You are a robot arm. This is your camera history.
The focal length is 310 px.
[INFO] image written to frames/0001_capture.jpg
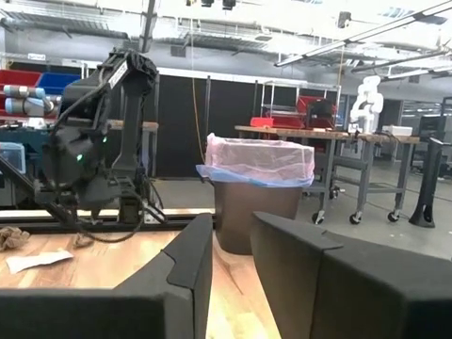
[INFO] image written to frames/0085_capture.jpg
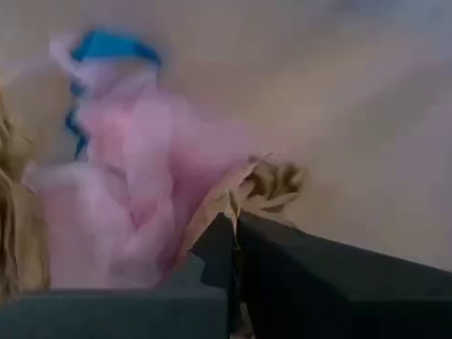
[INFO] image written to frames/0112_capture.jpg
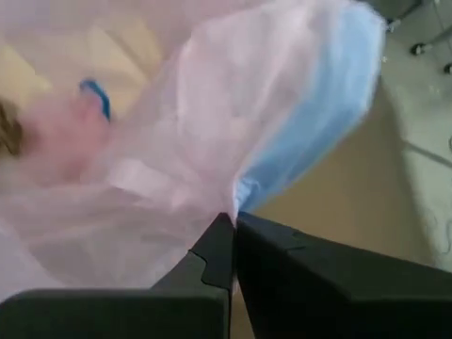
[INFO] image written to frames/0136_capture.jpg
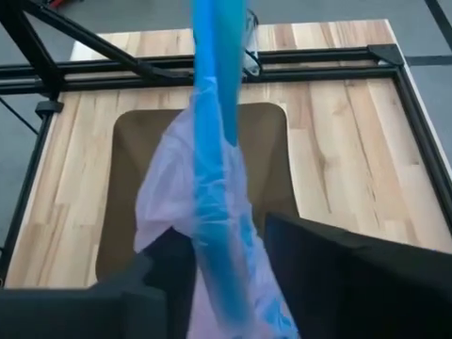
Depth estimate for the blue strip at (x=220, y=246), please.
0.09 m

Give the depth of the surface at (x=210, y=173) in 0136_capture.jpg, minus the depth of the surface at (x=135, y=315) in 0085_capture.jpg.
0.06 m

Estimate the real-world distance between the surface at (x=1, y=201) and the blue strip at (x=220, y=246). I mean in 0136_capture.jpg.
1.63 m

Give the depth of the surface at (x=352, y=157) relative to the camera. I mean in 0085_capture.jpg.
0.26 m

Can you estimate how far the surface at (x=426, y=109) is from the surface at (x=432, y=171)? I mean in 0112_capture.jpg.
0.68 m

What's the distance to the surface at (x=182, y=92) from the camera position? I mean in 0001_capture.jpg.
4.98 m

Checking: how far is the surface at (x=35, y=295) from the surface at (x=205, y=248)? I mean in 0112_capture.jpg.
0.05 m

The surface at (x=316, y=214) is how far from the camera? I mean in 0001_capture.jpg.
3.59 m

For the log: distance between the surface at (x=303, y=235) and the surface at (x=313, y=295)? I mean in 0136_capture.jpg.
0.02 m

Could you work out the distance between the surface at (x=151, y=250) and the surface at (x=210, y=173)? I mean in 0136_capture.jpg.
0.03 m

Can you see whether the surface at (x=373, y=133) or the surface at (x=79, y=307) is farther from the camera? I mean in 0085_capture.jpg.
the surface at (x=373, y=133)

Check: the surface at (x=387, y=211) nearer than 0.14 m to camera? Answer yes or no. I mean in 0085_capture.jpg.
no

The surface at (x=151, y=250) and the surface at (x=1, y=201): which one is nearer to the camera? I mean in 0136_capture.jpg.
the surface at (x=151, y=250)

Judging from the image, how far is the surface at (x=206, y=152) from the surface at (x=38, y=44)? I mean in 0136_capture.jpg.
0.63 m

